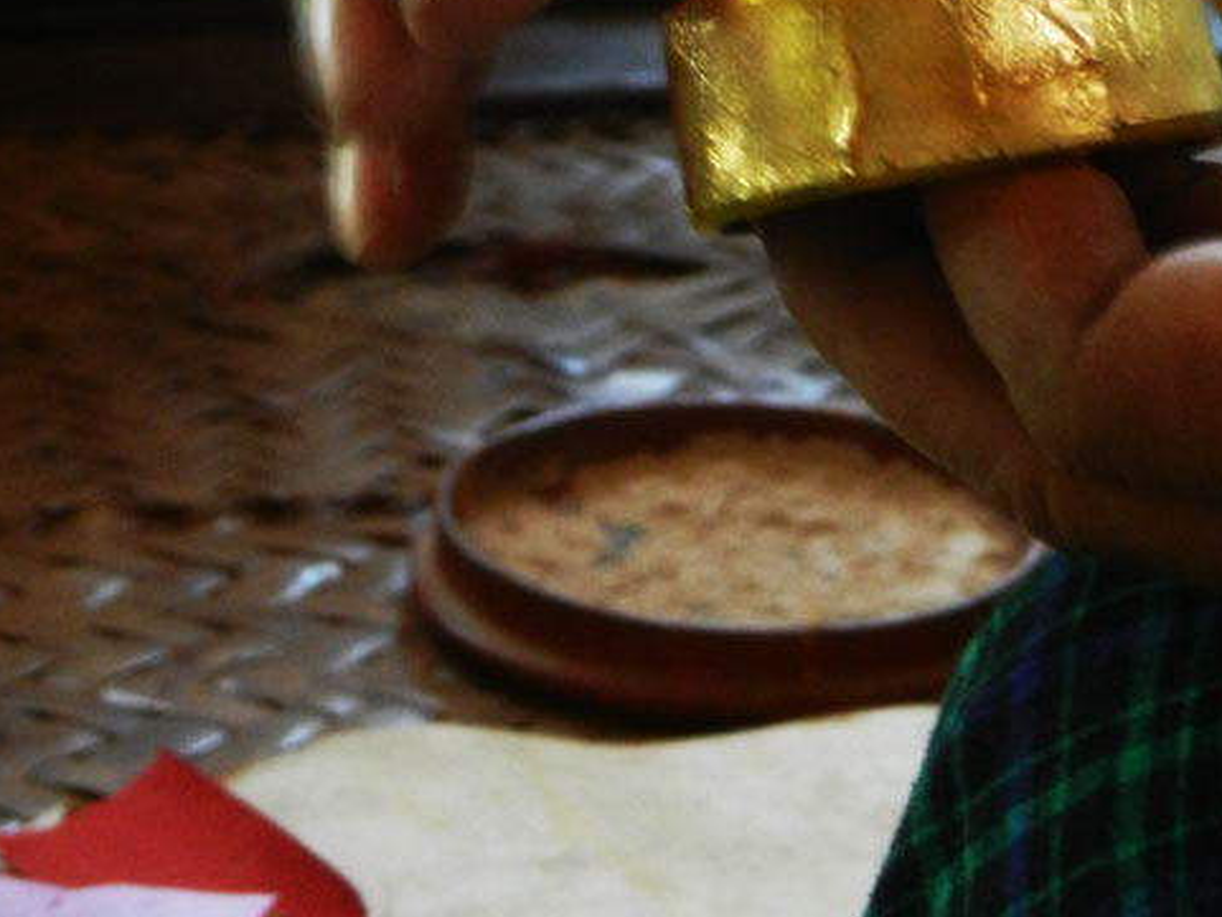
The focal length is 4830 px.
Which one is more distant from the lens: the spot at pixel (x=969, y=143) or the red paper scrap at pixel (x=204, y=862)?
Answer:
The red paper scrap at pixel (x=204, y=862).
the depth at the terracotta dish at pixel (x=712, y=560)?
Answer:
91.3 cm.
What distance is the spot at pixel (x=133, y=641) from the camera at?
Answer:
89.0 cm.
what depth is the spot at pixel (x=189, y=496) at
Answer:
95.0 cm.
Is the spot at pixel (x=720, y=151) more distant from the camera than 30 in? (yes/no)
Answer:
No.
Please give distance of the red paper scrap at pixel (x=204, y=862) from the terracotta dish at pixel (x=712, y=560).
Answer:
14.7 cm.
